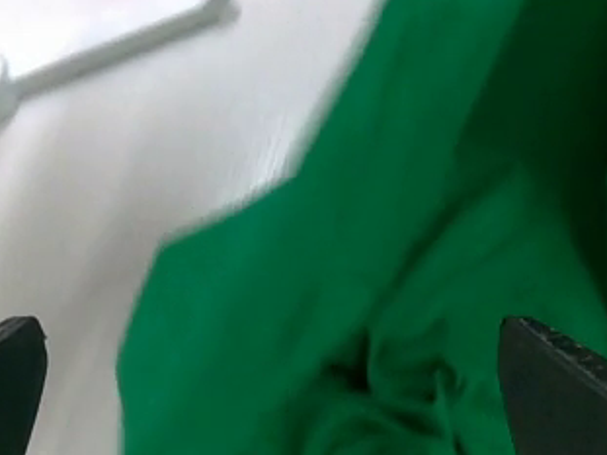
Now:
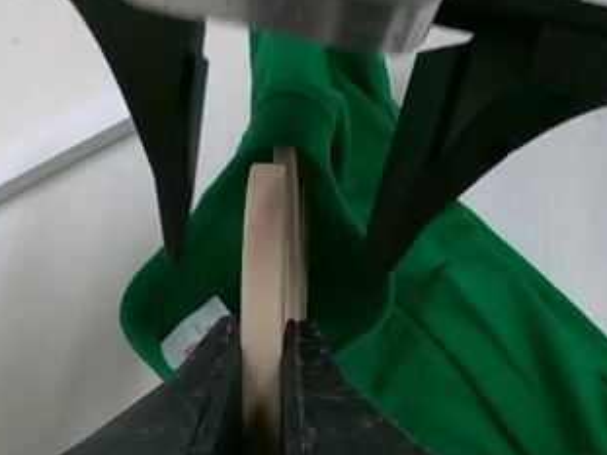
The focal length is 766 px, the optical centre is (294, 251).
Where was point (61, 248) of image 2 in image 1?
[92, 147]
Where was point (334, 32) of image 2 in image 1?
moved
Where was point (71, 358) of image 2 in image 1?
[92, 261]
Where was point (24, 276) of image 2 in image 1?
[49, 171]
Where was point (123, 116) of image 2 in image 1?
[180, 8]
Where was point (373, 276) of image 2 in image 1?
moved
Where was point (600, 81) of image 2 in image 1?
moved
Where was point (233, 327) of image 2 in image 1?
on the gripper
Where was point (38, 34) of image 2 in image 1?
out of view
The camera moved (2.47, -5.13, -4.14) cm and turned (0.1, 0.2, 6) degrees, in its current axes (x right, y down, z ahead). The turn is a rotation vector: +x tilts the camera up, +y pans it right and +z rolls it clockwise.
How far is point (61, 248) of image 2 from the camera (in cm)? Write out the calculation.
In image 1: (92, 147)
Lens distortion: small
Corrected for the turn = (92, 147) rotated by (-0.1, -0.2, -6) degrees = (79, 170)
Disparity in y = 170 − 248 = -78 px
Pixels from centre = 170 − 251 = -81 px
Depth = (focal length × move down − pixels from centre × move ahead) ÷ disparity = (766 × (-5.13) − (-81) × (-4.14)) ÷ (-78) = (-3929.58 − 335.34) ÷ (-78) = -4264.92 ÷ (-78) = 54.7 cm
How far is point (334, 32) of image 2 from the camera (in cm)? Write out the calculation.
In image 1: it moved, so can't triangulate
Depth by eye ≈ 10.9 cm
